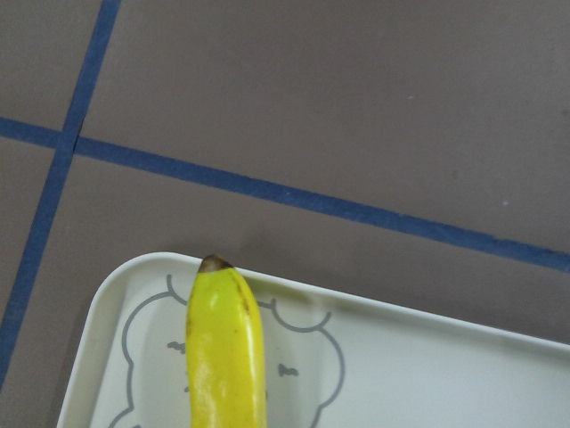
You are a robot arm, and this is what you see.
Give me the range from the camera to the surface at 447,80. Round it. 23 cm.
Guess how far the surface at 6,361 is from the lens. Round it. 21 cm.
What's the distance between the surface at 516,132 and the surface at 59,194? Round it. 25 cm.
In this picture, how far from the camera is the surface at 151,165? Round it. 22 cm.
For this image, determine the depth of the surface at 278,221. Round it. 22 cm.
